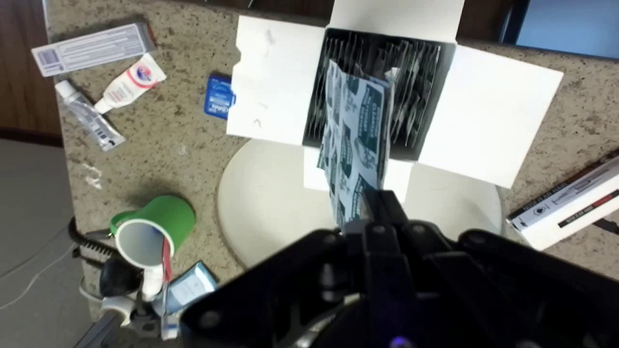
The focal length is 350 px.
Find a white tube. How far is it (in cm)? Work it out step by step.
Pixel: (129, 84)
Opposite edges: (96, 109), (157, 64)
Size in pixels = sqrt((157 - 96)^2 + (109 - 64)^2) = 76 px
True size ≈ 10.2 cm
Distance = focal length * true size / size in pixels = 350 * 10.2 / 76 = 47.0 cm
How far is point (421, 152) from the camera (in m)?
0.303
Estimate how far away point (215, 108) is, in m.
0.440
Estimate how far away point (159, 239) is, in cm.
50.1
